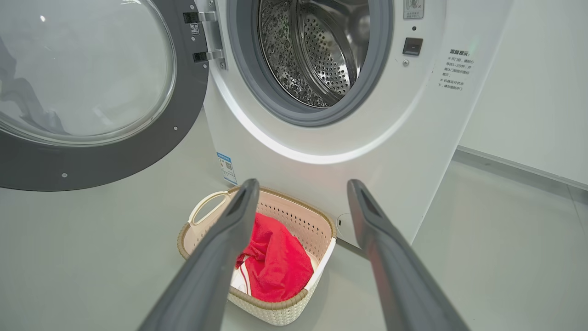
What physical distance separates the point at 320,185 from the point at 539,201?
79.8 cm

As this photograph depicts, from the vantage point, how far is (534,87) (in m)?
0.62

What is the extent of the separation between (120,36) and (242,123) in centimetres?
26.6

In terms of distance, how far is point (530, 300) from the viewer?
46.6 centimetres

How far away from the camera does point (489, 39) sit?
0.785ft

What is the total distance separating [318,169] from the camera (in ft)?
1.56

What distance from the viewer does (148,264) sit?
0.55 meters

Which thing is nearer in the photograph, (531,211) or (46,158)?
(46,158)

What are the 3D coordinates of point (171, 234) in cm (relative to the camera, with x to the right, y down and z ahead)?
(-33.6, 14.7, 62.1)

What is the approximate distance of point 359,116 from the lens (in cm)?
39.0

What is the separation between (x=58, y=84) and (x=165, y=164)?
59.4 centimetres

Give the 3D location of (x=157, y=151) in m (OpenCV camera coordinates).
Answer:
(-0.282, -0.061, 0.470)

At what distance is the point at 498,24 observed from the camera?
0.23 meters

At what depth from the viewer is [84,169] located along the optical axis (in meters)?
0.39

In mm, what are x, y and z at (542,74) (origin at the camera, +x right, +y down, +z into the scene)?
(704, -299, 592)

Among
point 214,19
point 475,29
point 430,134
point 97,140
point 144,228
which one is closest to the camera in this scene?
point 475,29

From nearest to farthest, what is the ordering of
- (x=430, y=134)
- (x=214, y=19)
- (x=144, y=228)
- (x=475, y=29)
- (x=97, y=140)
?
(x=475, y=29) < (x=430, y=134) < (x=97, y=140) < (x=214, y=19) < (x=144, y=228)

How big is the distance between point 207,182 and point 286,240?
44.5 centimetres

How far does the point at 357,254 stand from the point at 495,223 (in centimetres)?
44.6

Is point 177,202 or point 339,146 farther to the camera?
point 177,202

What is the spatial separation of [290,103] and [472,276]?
1.932ft

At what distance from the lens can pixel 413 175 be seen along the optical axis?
37.1 cm

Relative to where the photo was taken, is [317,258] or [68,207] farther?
[68,207]
